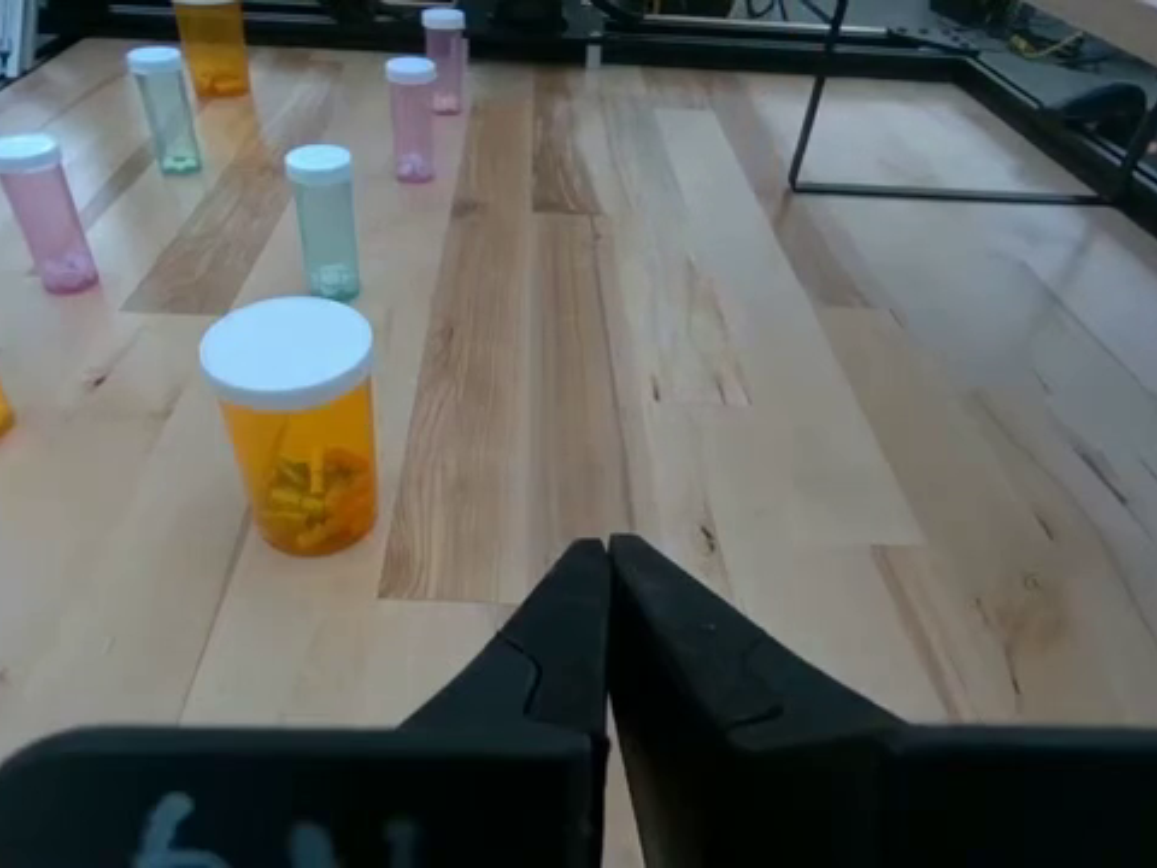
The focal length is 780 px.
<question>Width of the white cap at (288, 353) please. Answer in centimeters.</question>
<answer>Around 4.4 cm, I'd say.</answer>
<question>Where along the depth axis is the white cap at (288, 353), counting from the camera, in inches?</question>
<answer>The white cap at (288, 353) sits about 8.0 in away.</answer>
